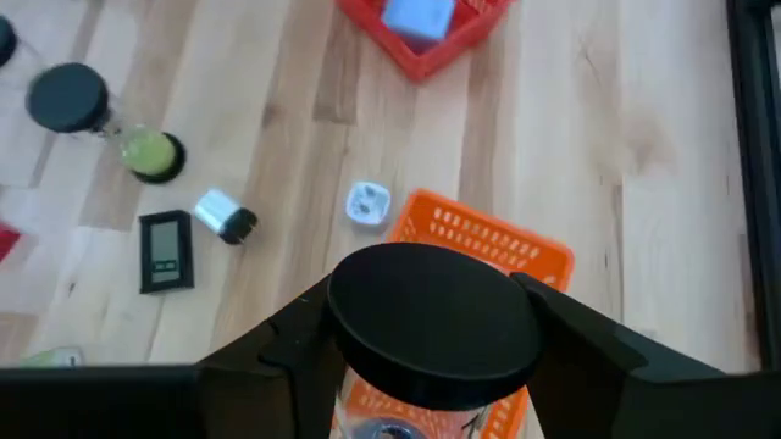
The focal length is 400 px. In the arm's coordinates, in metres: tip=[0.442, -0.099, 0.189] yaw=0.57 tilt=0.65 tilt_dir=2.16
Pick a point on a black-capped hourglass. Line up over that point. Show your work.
Black-capped hourglass: at (433, 320)
Where the gripper would land: (429, 290)
Offset right in the image: about -0.002 m
Offset up in the image: about -0.008 m
Image right, in the arm's axes = (cos(yaw), sin(yaw)) = (cos(0.57), sin(0.57)) = (0.842, 0.540)
Image up, in the arm's axes = (-sin(yaw), cos(yaw)) = (-0.540, 0.842)
Move = offset right * image right + offset up * image up = -0.002 * (0.842, 0.540) + (-0.008) * (-0.540, 0.842) = (0.003, -0.008) m
Goal = tip + move = (0.442, -0.099) + (0.003, -0.008) = (0.445, -0.107) m
Length of the move = sqrt(0.003^2 + (-0.008)^2) = 0.009 m
Already lined up (within 0.02 m)? 0.009 < 0.02, so yes
